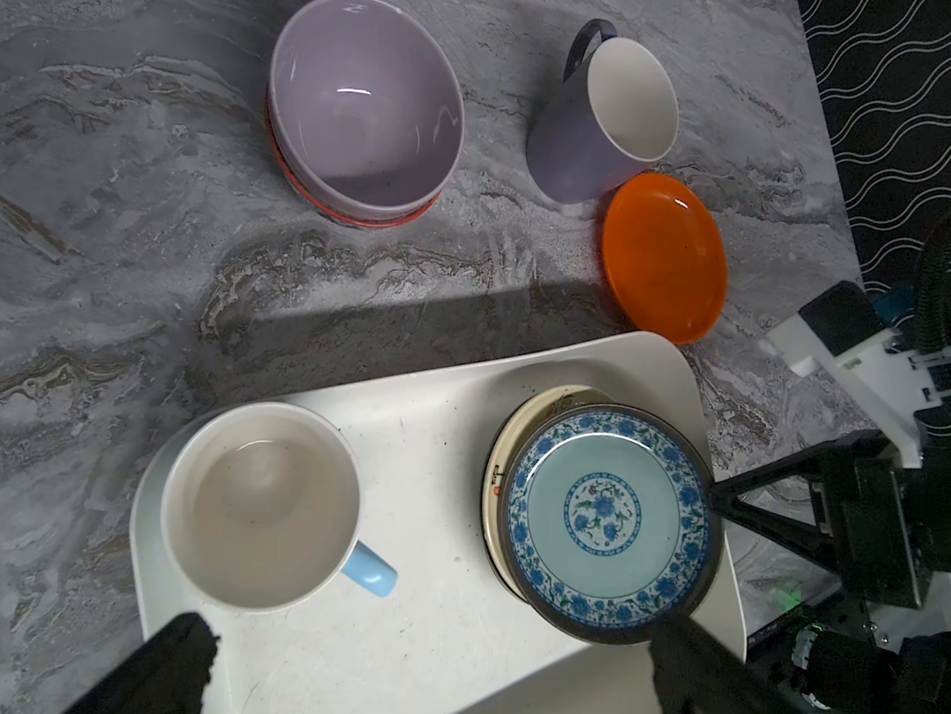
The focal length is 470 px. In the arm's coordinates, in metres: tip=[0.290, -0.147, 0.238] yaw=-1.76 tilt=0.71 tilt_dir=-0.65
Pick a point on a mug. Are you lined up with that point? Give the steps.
Mug: at (261, 502)
Spot straight below the gripper: (317, 527)
Offset right in the image ≈ -0.026 m
Offset up in the image ≈ 0.007 m
Image right, in the arm's axes = (cos(yaw), sin(yaw)) = (cos(-1.76), sin(-1.76)) = (-0.188, -0.982)
Image up, in the arm's axes = (-sin(yaw), cos(yaw)) = (0.982, -0.188)
Move = offset right × image right + offset up × image up = -0.026 × (-0.188, -0.982) + 0.007 × (0.982, -0.188) = (0.012, 0.024) m
Goal = tip + move = (0.290, -0.147) + (0.012, 0.024) = (0.302, -0.123) m
Length of the move = √(0.012² + 0.024²) = 0.027 m
Lined up (within 0.02 m)? 0.027 ≥ 0.02, so no
